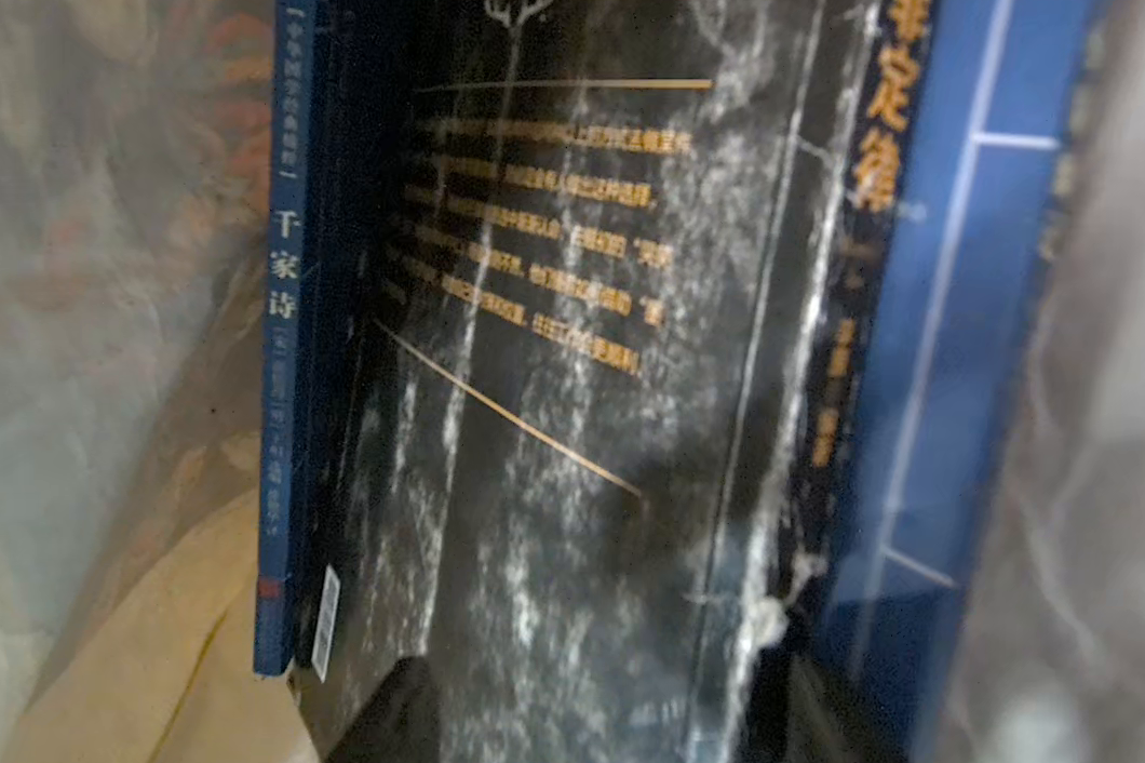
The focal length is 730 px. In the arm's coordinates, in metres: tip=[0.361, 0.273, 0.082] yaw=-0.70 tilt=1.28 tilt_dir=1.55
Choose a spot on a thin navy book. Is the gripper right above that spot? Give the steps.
Thin navy book: pixel (288, 329)
Going straight down, the gripper lands at: (633, 703)
Offset right in the picture ≈ -0.082 m
Offset up in the picture ≈ 0.066 m
Picture right, in the arm's axes = (cos(yaw), sin(yaw)) = (cos(-0.70), sin(-0.70)) = (0.765, -0.644)
Picture up, in the arm's axes = (-sin(yaw), cos(yaw)) = (0.644, 0.765)
Move = offset right × picture right + offset up × picture up = -0.082 × (0.765, -0.644) + 0.066 × (0.644, 0.765) = (-0.020, 0.103) m
New position = tip + move = (0.361, 0.273) + (-0.020, 0.103) = (0.341, 0.376) m
Distance to move = √((-0.020)² + 0.103²) = 0.105 m
Lined up (within 0.02 m)? 0.105 ≥ 0.02, so no
